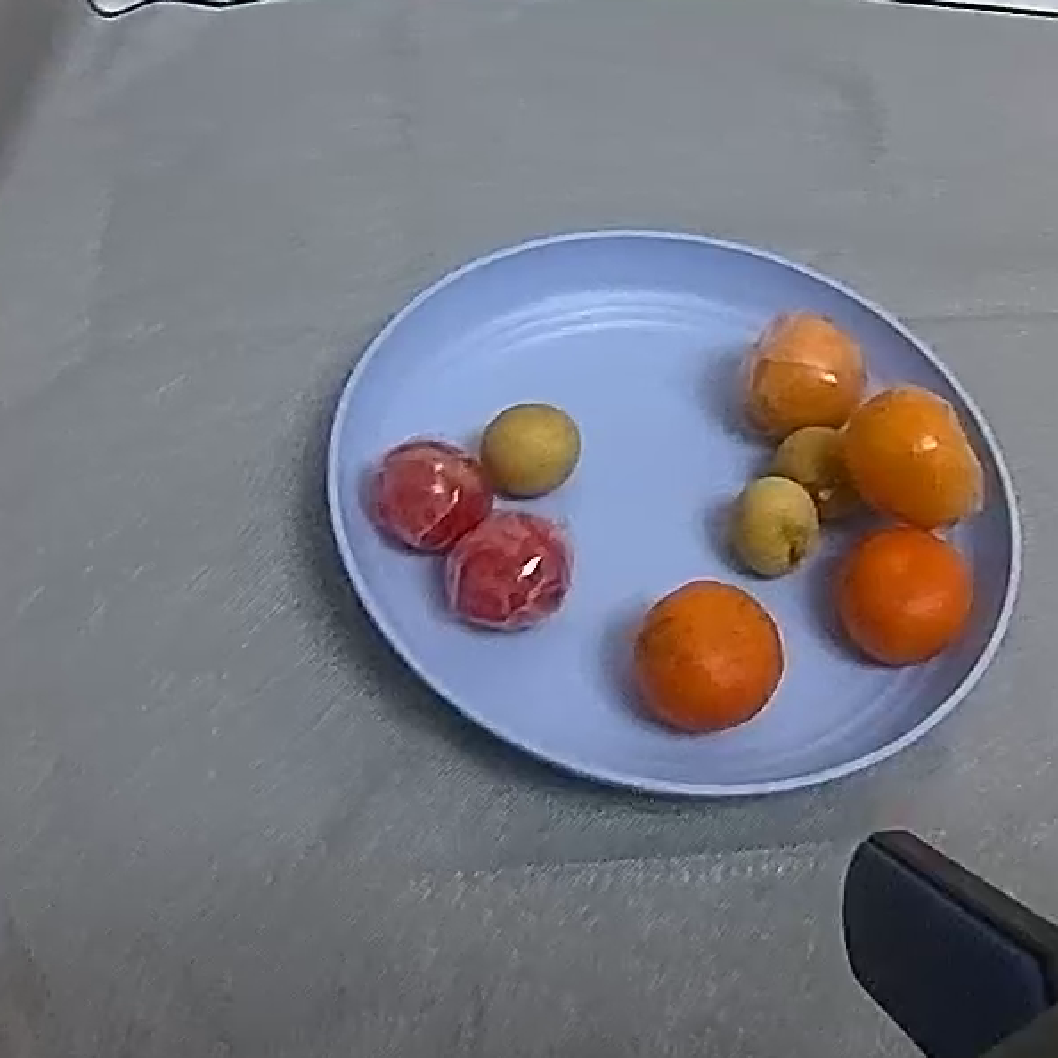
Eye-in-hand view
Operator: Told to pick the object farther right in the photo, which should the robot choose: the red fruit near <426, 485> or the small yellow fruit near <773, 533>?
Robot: the small yellow fruit
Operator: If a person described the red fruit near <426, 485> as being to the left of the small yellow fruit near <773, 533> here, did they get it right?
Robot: yes
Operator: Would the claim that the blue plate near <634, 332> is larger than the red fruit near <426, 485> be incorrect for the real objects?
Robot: no
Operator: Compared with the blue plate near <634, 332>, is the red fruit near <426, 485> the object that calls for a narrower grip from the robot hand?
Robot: yes
